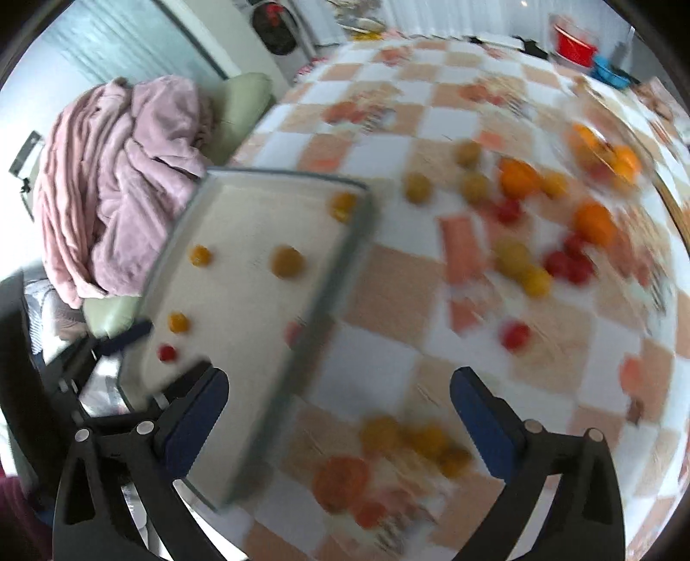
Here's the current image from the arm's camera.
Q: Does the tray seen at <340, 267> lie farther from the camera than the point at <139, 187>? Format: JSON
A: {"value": false}
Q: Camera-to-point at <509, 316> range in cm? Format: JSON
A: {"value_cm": 15.6}
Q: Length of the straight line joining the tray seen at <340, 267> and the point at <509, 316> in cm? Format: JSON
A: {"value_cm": 12.6}
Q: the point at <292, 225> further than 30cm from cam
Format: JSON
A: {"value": false}
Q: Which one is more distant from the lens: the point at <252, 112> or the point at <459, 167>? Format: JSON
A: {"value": "point at <252, 112>"}
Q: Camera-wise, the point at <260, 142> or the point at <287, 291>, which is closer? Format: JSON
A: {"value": "point at <287, 291>"}
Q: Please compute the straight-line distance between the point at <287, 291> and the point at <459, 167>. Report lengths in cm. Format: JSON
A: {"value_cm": 18.9}
